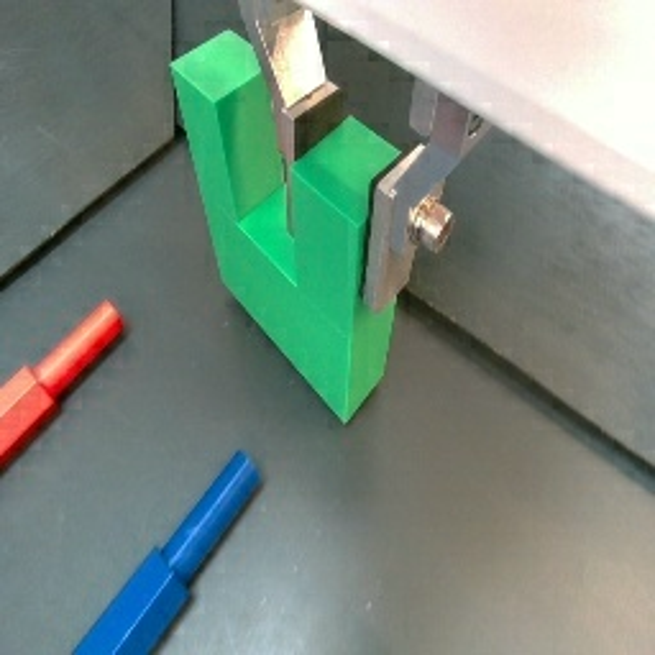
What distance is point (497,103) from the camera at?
Close to 6.7 centimeters.
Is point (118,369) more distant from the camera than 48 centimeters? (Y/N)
N
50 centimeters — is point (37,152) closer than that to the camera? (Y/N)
Y
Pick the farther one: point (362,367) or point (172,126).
I think point (172,126).
